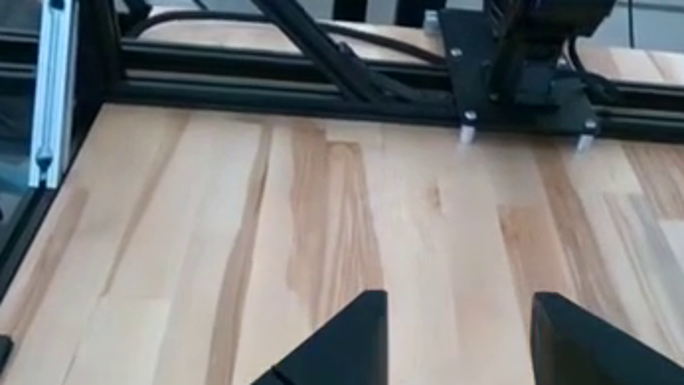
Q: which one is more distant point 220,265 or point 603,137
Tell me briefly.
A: Point 603,137 is the more distant one.
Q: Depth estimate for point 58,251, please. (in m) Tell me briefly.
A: 0.430 meters or so.
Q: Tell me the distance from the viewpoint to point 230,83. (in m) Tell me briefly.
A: Somewhere near 0.559 meters.
